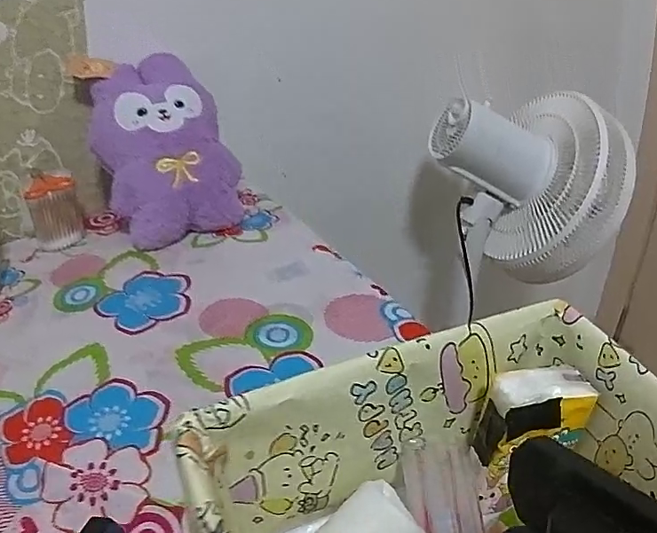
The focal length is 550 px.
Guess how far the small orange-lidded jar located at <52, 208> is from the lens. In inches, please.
20.2 in
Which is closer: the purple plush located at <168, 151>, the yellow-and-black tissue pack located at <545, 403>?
the yellow-and-black tissue pack
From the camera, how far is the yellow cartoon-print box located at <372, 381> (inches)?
8.5 in
